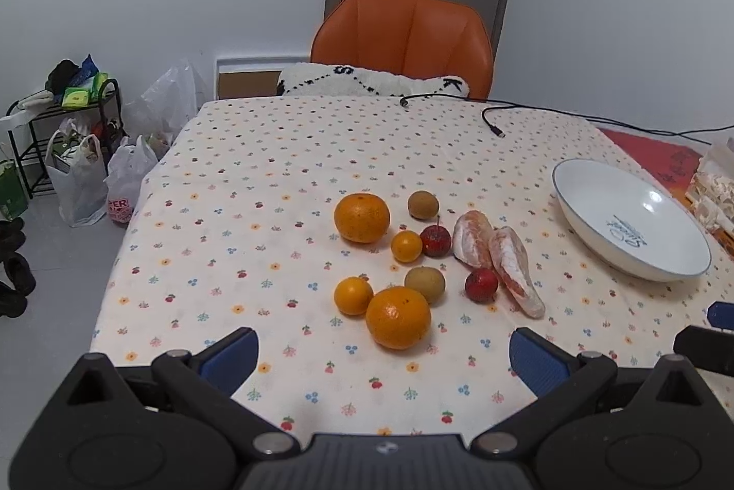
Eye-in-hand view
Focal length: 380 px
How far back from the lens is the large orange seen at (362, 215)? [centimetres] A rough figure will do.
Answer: 29 cm
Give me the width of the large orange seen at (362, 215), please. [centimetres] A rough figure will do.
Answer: 4 cm
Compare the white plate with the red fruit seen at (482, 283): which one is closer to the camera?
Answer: the red fruit
